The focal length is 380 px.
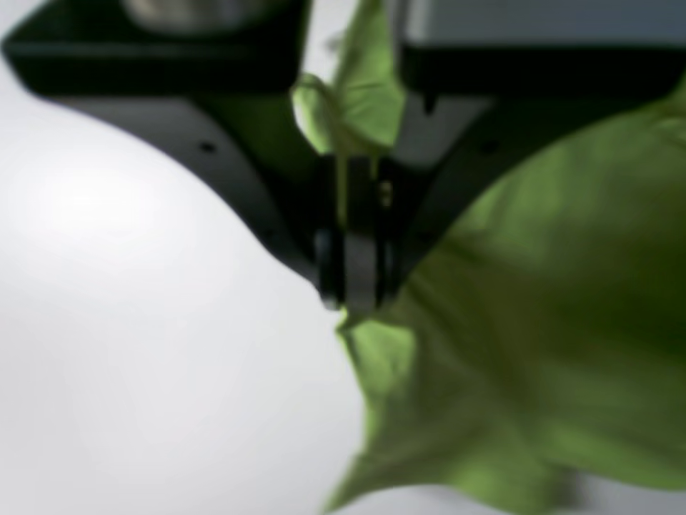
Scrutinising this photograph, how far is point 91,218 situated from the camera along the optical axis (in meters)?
0.237

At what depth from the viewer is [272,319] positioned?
24.4 centimetres

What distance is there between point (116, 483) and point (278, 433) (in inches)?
3.99

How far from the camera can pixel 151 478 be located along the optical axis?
9.44 inches

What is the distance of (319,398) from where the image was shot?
0.793 feet

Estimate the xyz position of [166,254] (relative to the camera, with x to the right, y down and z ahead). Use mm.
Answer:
(-109, -2, 240)

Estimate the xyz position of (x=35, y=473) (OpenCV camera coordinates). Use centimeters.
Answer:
(-18.8, 13.2, 23.7)

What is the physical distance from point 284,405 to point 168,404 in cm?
7.1

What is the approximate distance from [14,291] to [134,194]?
0.297 ft

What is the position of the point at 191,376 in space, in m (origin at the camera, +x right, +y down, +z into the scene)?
(-0.095, 0.075, 0.242)

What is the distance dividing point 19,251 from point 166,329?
0.317 ft

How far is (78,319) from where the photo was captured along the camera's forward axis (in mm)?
238

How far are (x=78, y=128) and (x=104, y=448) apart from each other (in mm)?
196

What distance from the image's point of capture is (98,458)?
0.782ft

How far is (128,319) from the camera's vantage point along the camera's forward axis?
24.0 cm

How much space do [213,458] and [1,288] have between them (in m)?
0.163

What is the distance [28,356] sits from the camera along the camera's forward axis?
236 millimetres

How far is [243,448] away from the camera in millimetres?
243
